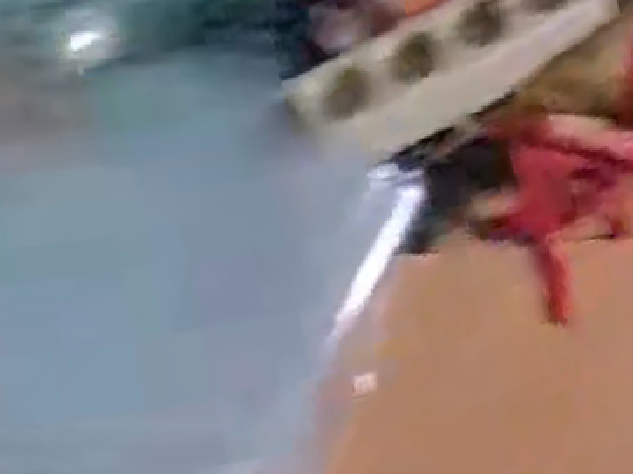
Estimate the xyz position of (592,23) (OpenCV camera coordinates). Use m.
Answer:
(0.158, -0.123, 0.732)

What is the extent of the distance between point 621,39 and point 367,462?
0.28 m

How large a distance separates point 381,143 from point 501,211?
82mm

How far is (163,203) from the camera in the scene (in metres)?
0.71

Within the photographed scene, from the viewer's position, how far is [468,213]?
2.298 ft

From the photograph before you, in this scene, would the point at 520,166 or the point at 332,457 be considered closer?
the point at 332,457

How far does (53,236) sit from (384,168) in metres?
0.18

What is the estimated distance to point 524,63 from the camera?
73.3cm

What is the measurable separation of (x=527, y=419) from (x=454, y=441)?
3.9cm

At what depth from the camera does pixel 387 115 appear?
733mm

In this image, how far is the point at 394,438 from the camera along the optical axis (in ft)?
2.08

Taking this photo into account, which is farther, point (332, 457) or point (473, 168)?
point (473, 168)

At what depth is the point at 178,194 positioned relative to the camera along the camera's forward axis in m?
0.71

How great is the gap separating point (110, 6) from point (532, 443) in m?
0.37

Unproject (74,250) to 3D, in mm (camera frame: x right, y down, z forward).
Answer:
(-126, 7, 691)

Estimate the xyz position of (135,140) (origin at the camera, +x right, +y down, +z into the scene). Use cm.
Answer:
(-9.9, -5.3, 72.4)

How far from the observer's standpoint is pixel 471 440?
0.63m

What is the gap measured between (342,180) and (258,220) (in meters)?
0.05

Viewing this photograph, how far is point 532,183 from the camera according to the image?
69.8 cm

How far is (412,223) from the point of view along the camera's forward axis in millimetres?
699

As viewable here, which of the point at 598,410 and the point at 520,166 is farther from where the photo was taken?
the point at 520,166
